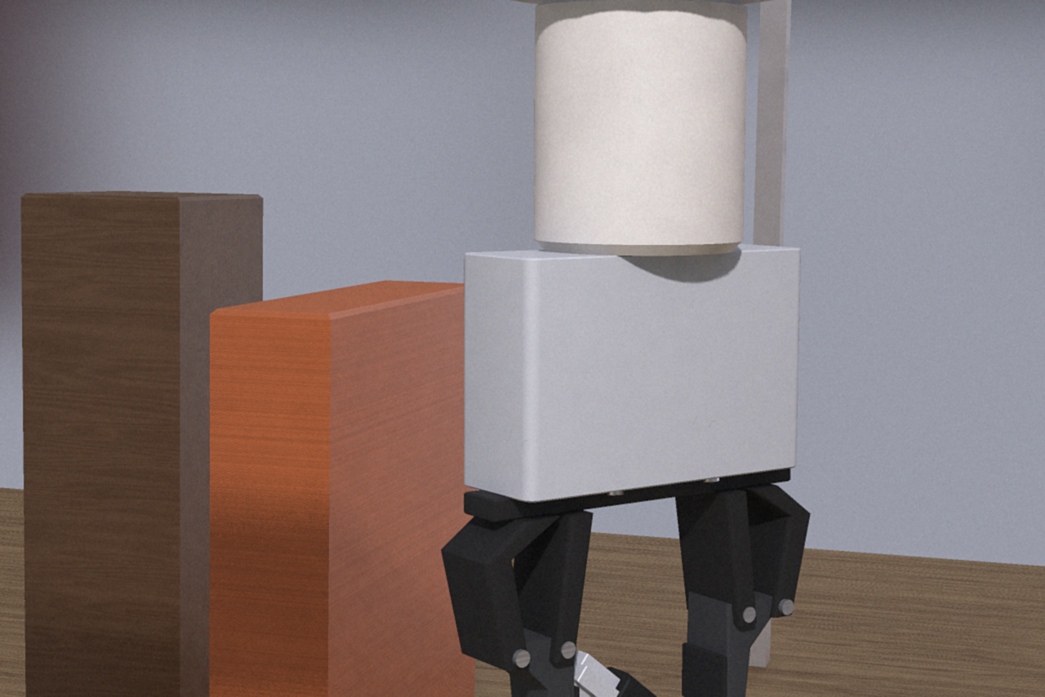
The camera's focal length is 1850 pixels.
lens-to-spot at x=847, y=643 distance: 3.7 m
3D dist the spot at x=28, y=303 to the spot at x=558, y=562: 1.5 m
the spot at x=151, y=495 camera distance: 1.9 m
lens-to-spot at x=28, y=303 distance: 1.9 m
the spot at x=558, y=562 depth: 0.5 m
